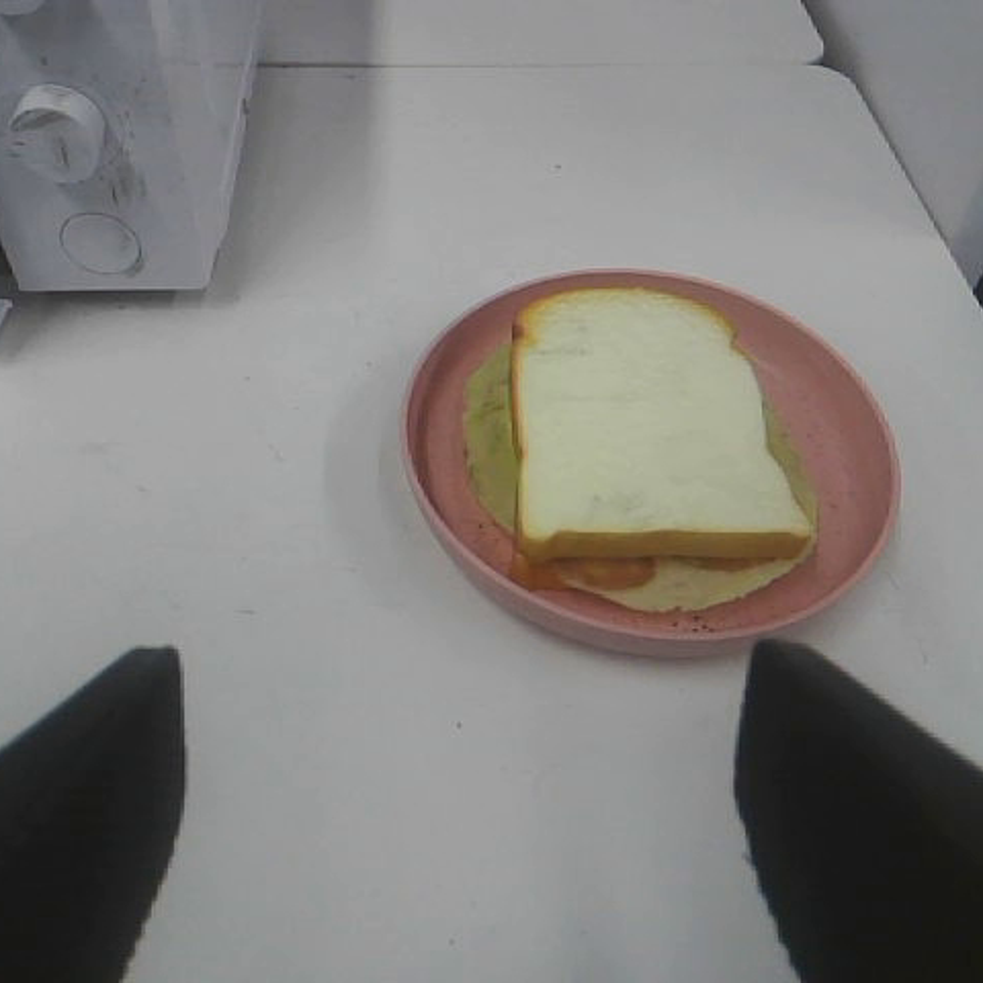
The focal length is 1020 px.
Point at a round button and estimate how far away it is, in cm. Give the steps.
Pixel: (101, 244)
Endpoints: (62, 243), (138, 243)
Size in pixels = 138 − 62 = 76 px
True size ≈ 3.5 cm
Distance from the camera = focal length × true size / size in pixels = 1020 × 3.5 / 76 = 47.0 cm
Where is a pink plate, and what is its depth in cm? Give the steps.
Pixel: (824, 404)
Endpoints: (406, 462), (895, 462)
Size in pixels = 895 − 406 = 489 px
True size ≈ 20.4 cm
Distance from the camera = focal length × true size / size in pixels = 1020 × 20.4 / 489 = 42.6 cm
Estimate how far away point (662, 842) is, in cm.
35.3
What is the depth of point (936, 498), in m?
0.457
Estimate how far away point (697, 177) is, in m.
0.611
